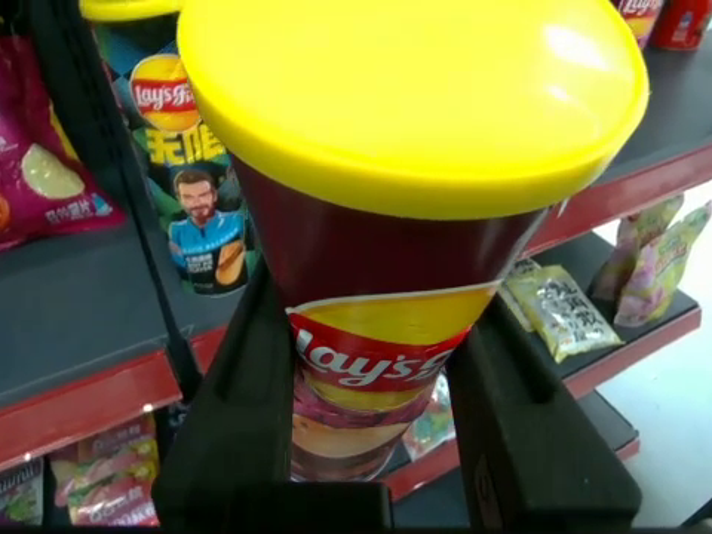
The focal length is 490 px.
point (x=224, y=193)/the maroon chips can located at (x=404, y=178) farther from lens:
Point (x=224, y=193)
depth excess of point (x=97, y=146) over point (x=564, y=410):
42.2 centimeters
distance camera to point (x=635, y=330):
89.7 centimeters
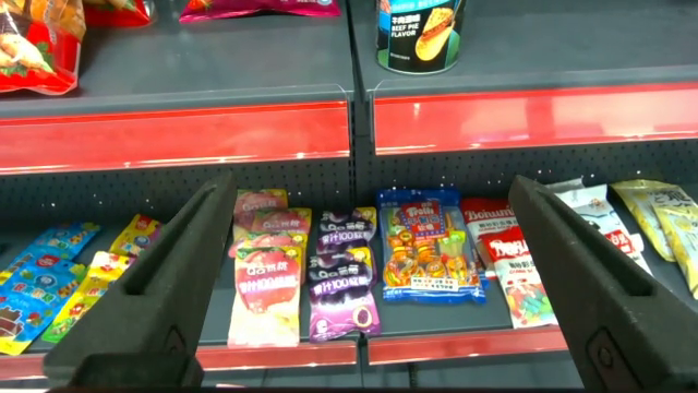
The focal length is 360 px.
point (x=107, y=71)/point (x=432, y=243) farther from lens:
Point (x=432, y=243)
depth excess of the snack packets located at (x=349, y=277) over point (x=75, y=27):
29.3 centimeters
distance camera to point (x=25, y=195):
74.4 centimeters
